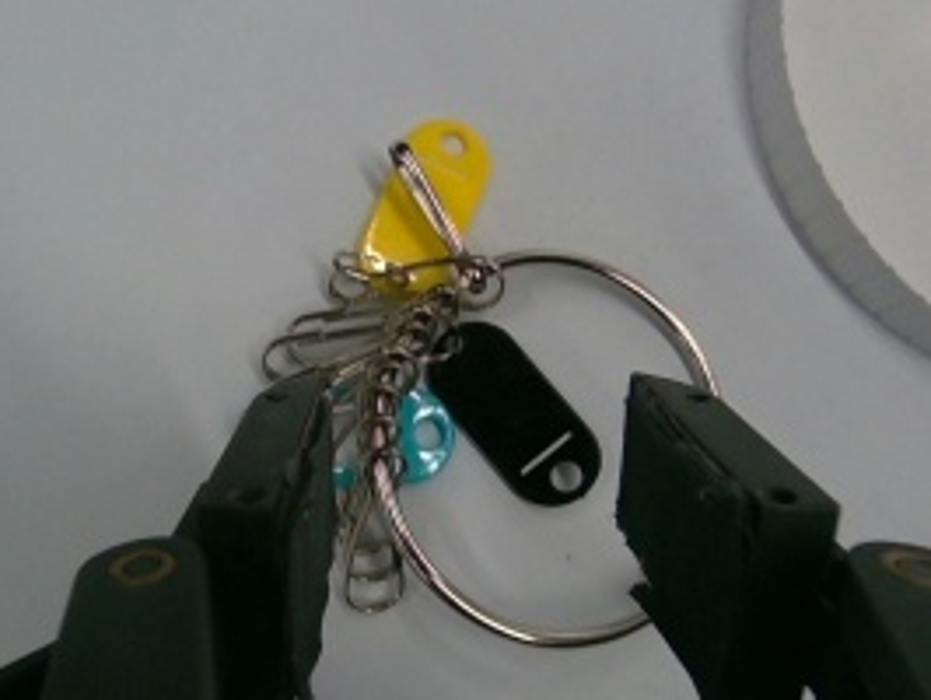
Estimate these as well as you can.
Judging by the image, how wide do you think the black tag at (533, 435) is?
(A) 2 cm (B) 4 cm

A

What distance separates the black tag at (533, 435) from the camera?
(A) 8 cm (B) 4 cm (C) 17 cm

C

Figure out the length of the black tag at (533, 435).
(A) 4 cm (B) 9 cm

A

